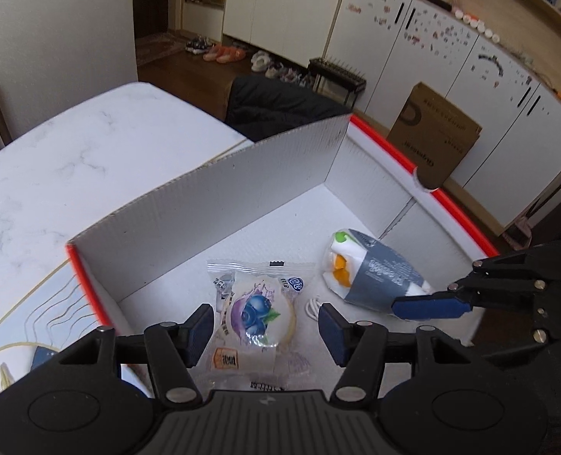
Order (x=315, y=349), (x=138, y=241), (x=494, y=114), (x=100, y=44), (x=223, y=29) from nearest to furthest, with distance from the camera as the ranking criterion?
(x=138, y=241), (x=315, y=349), (x=100, y=44), (x=494, y=114), (x=223, y=29)

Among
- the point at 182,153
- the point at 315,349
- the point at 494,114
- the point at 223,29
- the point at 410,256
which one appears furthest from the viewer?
the point at 223,29

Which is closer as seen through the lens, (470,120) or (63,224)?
(63,224)

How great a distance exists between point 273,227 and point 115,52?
0.98m

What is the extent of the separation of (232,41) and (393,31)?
4.809ft

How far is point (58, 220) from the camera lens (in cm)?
26.1

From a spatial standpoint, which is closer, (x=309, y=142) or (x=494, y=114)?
(x=309, y=142)

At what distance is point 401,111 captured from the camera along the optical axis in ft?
4.67

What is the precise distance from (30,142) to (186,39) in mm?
2635

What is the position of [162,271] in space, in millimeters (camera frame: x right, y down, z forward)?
(-107, 40, 244)

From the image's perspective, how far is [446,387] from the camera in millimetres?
54

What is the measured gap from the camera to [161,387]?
5.8 centimetres

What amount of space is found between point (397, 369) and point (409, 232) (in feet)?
0.46

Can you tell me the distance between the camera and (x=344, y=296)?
0.830 feet

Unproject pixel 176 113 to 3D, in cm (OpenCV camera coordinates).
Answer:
(-16.0, -17.8, 40.0)

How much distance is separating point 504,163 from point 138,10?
3144 mm

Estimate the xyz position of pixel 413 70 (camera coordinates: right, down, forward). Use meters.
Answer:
(0.777, -0.910, 1.342)

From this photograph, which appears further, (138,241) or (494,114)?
(494,114)

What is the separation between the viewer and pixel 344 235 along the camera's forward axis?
0.766ft

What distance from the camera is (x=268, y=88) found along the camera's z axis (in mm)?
429

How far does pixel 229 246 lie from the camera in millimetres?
277

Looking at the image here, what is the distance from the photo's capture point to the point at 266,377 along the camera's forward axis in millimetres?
180

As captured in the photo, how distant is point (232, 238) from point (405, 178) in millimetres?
178
